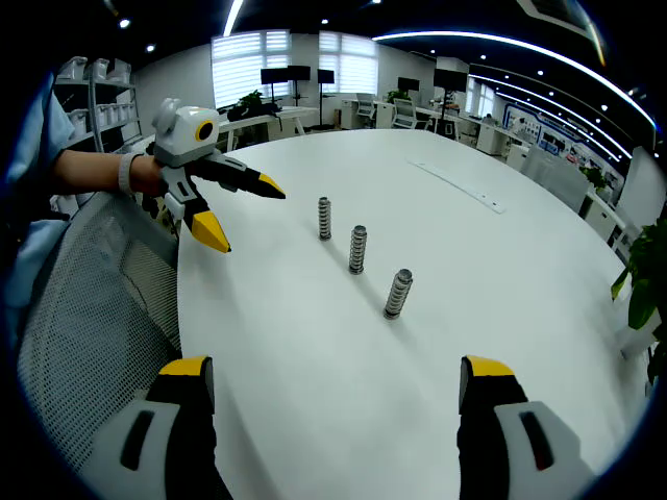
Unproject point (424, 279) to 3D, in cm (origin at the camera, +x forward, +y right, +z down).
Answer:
(24.7, 10.3, 2.6)

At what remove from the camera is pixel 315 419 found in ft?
0.458

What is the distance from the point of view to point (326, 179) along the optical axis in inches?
17.55

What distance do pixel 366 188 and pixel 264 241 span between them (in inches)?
9.09

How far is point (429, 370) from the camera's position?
0.168m

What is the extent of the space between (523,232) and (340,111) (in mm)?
4889

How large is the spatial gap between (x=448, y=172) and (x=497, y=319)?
463 mm

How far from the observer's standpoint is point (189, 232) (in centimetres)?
31.3

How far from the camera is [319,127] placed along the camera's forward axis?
4.158 m

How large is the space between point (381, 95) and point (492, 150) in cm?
291.8

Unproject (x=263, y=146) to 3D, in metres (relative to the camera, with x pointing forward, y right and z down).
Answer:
(0.687, -0.268, -0.402)

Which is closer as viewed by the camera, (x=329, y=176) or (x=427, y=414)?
(x=427, y=414)

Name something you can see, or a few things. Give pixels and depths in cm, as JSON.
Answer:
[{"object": "white power strip", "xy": [458, 186], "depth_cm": 45.4}]

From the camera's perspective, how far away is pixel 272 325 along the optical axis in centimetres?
20.2

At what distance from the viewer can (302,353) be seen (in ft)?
0.600

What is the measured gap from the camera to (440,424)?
0.129 metres

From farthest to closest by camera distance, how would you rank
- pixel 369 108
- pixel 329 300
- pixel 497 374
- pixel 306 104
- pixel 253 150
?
pixel 306 104 → pixel 369 108 → pixel 253 150 → pixel 329 300 → pixel 497 374

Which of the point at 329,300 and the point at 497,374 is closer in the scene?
the point at 497,374
